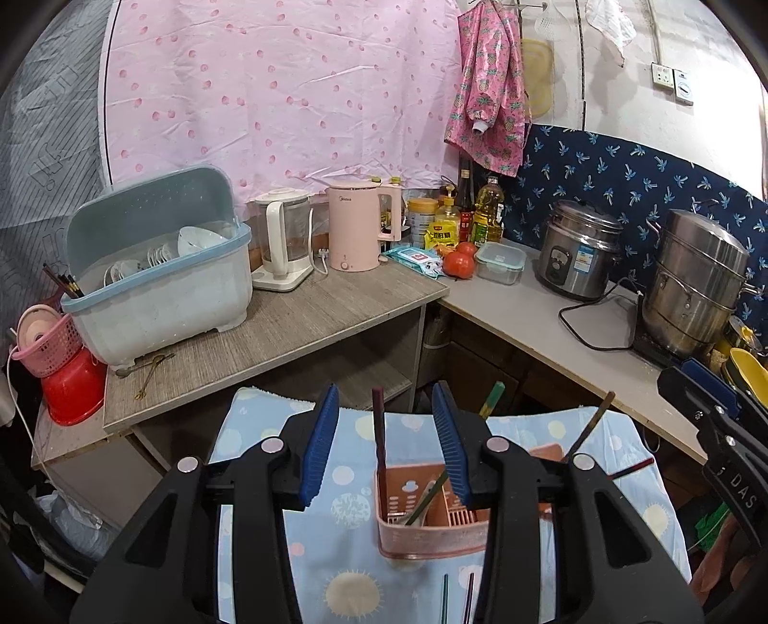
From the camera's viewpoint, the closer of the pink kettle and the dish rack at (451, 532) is the dish rack.
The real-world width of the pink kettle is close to 0.189 metres.
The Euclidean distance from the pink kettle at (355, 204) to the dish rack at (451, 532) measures 0.694 metres.
